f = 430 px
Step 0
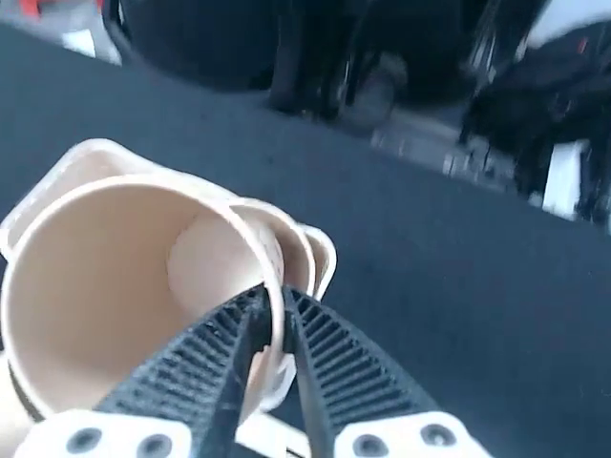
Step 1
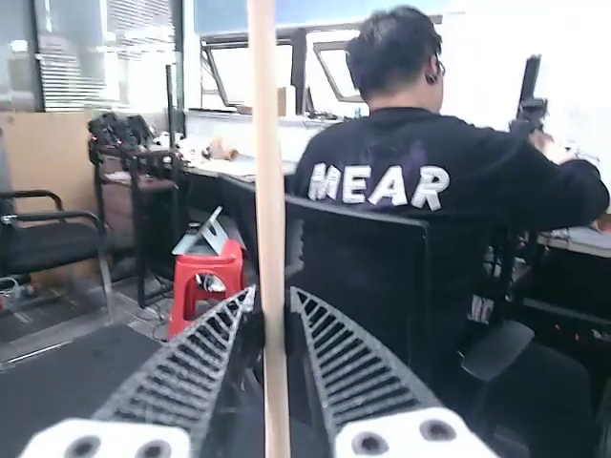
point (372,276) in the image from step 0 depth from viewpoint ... 0.362m
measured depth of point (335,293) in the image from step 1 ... 0.719m
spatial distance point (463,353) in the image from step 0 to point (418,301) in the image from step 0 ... 0.051m
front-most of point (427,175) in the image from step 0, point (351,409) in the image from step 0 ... point (351,409) in the image from step 0
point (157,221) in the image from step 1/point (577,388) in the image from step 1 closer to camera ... point (577,388) in the image from step 1
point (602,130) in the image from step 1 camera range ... 1.363m
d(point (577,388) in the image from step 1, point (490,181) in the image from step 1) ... 0.632m
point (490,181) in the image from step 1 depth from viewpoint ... 0.662m
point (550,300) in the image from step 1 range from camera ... 1.123m
